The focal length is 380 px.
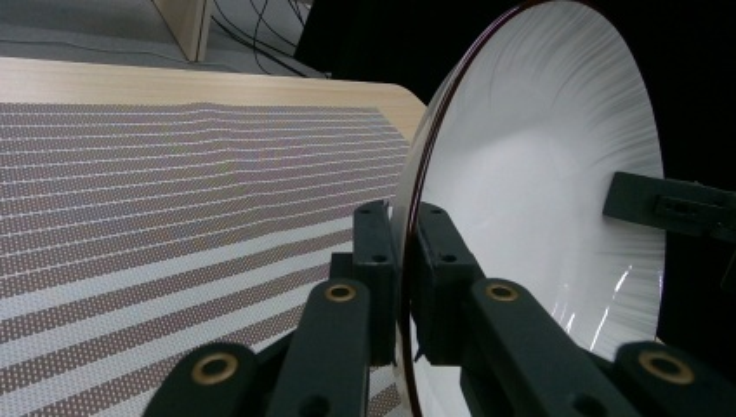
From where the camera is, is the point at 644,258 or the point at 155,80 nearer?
the point at 644,258

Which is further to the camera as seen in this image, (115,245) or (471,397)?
(115,245)

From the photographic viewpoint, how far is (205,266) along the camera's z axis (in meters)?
0.231

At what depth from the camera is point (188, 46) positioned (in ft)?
5.054

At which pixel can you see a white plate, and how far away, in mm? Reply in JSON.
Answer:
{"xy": [537, 174], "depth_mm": 178}

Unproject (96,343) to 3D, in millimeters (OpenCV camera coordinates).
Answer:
(-131, 64, 180)

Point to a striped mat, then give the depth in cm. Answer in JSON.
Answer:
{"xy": [174, 200], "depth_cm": 25.4}

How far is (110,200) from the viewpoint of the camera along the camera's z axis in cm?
23.4

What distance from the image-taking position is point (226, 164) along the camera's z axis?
29.8 cm

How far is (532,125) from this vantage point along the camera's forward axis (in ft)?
0.556

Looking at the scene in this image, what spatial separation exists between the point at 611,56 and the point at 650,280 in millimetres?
109

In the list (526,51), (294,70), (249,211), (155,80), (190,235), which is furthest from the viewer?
(294,70)

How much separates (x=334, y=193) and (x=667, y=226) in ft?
0.754

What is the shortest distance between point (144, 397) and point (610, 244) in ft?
0.781

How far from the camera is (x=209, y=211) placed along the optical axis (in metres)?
0.261

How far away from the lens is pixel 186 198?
0.260 metres

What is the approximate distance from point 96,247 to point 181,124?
0.134 meters

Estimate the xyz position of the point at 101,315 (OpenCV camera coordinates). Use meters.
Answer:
(-0.134, 0.054, 0.188)

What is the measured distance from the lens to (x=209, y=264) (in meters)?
0.232
